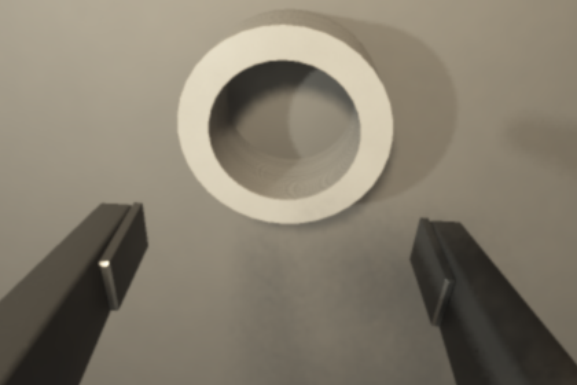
**what's the forward distance to the roll of tape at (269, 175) from the fingertips along the approach axis
Use a full sentence.**
Along the gripper's pointing direction, the roll of tape lies ahead of the fingertips by 132 millimetres.

**How far to the side of the end effector does the roll of tape lie? Use a full sentence.**
I need to move sideways to line up with the roll of tape, and the move is 12 millimetres to the left.

**What's the along-axis gap between the gripper tips and the surface at (202, 334)? Use a full sentence.**
For the fingertips to be even with the surface at (202, 334), the arm must advance 155 millimetres.

**Can you confirm the surface at (455, 176) lies to the right of the end effector?**
Yes.

**Quick check: fingertips to the surface at (166, 329), along the approach axis, how far? Use a full sentence.**
The gripper's remaining advance to be level with the surface at (166, 329) is 156 millimetres.

**Which way should you move, and how far in each direction, so you point directly at the surface at (166, 329)? Use a full sentence.**
To center the surface at (166, 329) on the tool axis, the gripper moves 103 millimetres to the left and 229 millimetres down.

